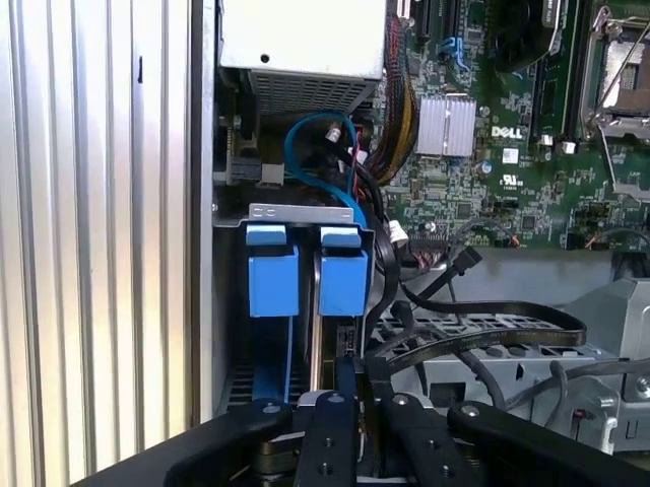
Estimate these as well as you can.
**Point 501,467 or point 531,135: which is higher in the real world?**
Point 501,467.

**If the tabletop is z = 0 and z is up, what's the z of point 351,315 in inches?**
Roughly 6.0 in.

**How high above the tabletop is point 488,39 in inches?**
Roughly 0.8 in.

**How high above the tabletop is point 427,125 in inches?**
Roughly 1.0 in.

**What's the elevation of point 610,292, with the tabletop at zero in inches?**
Roughly 3.1 in.

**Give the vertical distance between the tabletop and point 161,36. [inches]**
Roughly 0.0 in.

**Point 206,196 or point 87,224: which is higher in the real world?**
Point 206,196.

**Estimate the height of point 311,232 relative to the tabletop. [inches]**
Roughly 5.7 in.

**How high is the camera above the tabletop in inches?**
Roughly 12.7 in.

